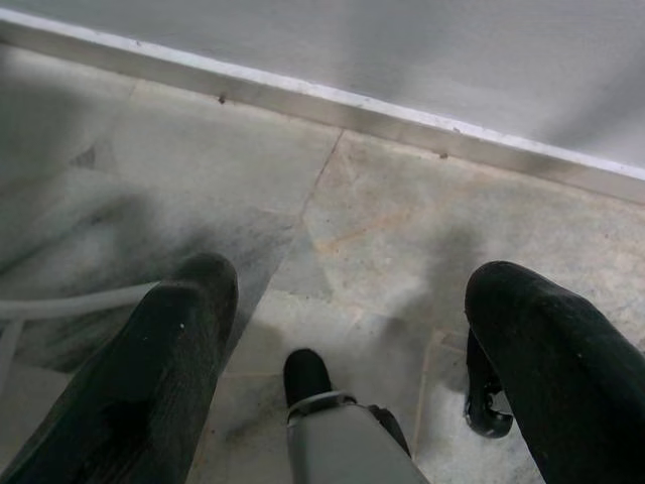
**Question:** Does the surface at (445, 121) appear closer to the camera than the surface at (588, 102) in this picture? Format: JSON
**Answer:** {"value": false}

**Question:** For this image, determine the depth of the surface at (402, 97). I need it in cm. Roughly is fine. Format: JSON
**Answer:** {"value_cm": 59}

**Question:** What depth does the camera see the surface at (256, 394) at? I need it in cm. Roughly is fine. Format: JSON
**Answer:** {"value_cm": 63}

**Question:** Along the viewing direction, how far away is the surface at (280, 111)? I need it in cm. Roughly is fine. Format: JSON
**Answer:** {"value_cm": 69}

